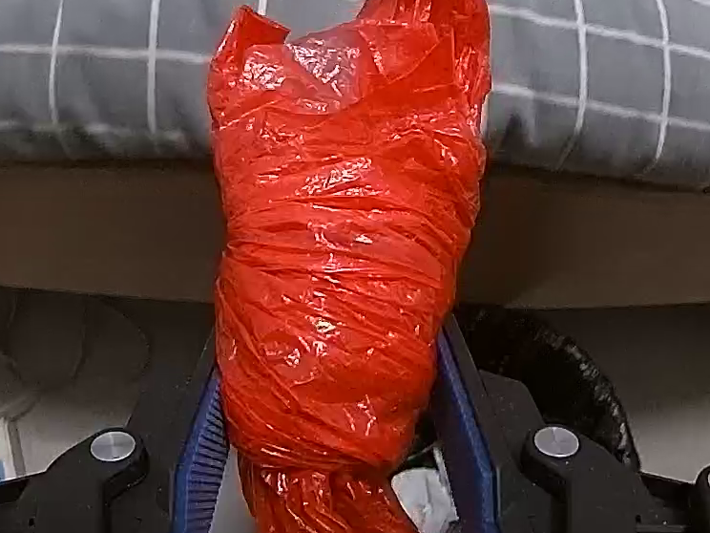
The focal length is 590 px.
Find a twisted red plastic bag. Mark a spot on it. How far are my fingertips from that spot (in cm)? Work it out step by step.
Where the fingertips would meet: at (330, 349), depth ≈ 13.1 cm
Twisted red plastic bag: at (347, 258), depth ≈ 9.7 cm
Ahead = object depth - fingertip depth = 9.7 - 13.1 = -3.4 cm
Right of the fingertips ≈ 0.3 cm
Down from the fingertips ≈ -2.5 cm
Total distance = sqrt(ahead^2 + right^2 + down^2) = sqrt((-3.4)^2 + 0.3^2 + (-2.5)^2) = 4.2 cm
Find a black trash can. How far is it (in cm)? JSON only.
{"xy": [567, 382], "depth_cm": 42.5}
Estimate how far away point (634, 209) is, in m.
0.33
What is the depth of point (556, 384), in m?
0.43
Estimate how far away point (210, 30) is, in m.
0.24
